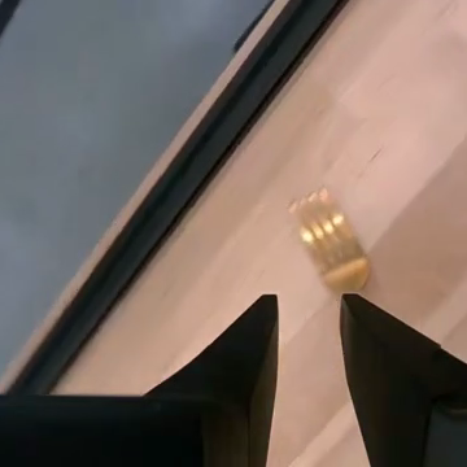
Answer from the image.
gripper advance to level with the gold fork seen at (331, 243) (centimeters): 13
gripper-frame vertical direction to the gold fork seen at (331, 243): down
